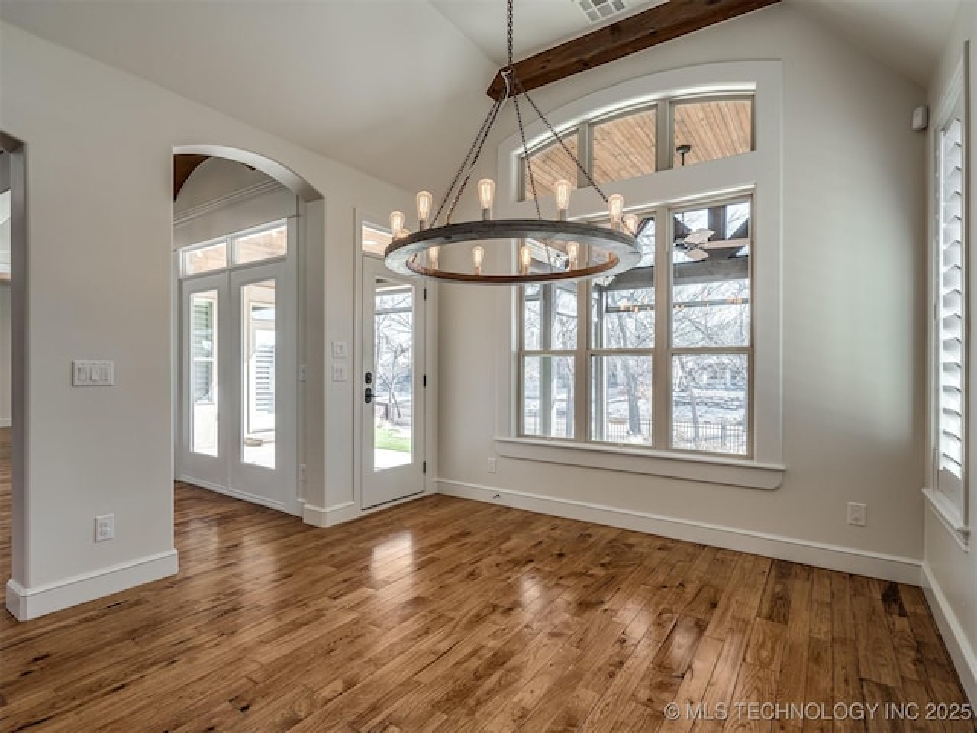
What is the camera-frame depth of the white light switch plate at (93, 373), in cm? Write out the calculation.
Edges: (71, 373), (115, 373)
Actual size parallel to the image plane ≈ 22.2 cm
Size in the image = 115 − 71 = 44 px
Focal length ≈ 500 px
Distance from the camera = focal length × actual size ÷ size in the image = 500 × 22.2 ÷ 44 = 252.3 cm
